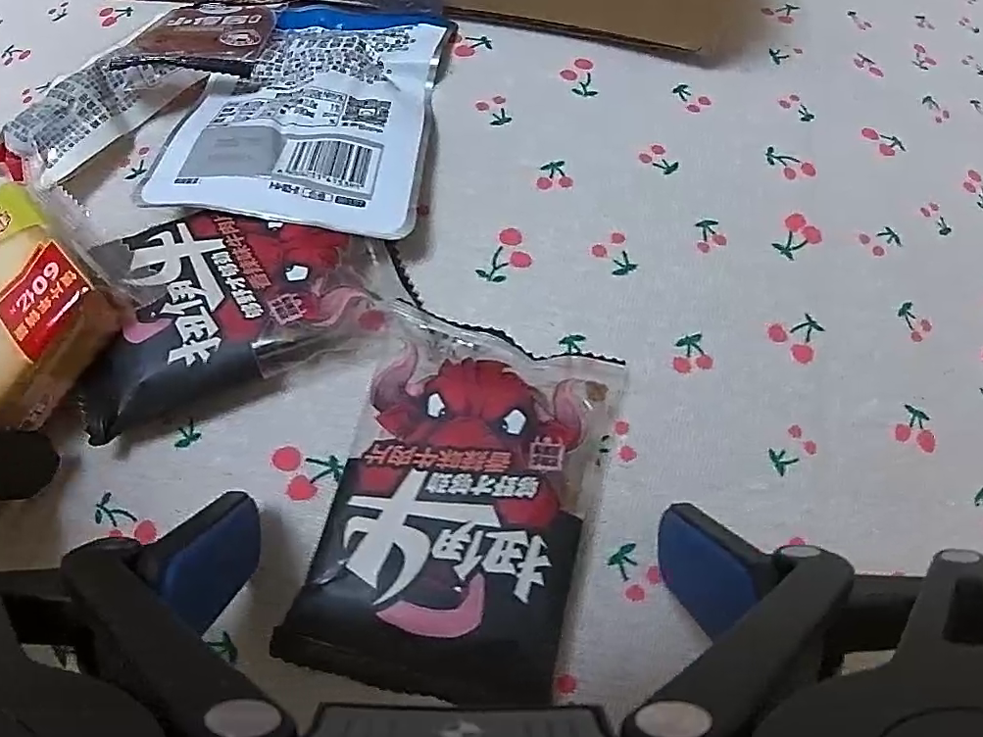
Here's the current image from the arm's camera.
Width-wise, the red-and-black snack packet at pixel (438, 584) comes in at 5 centimetres.
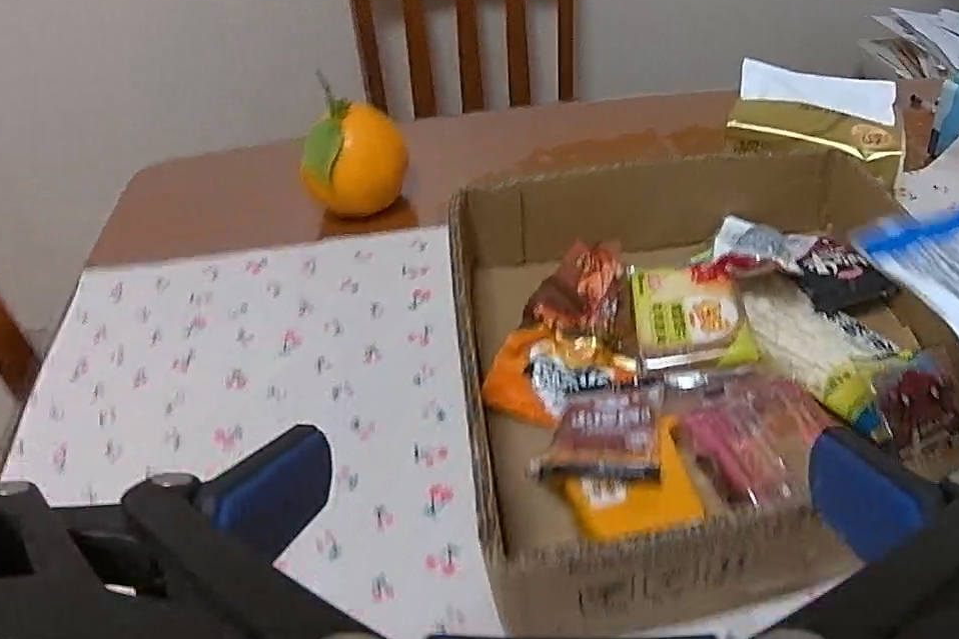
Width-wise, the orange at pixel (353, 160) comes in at 8 centimetres.
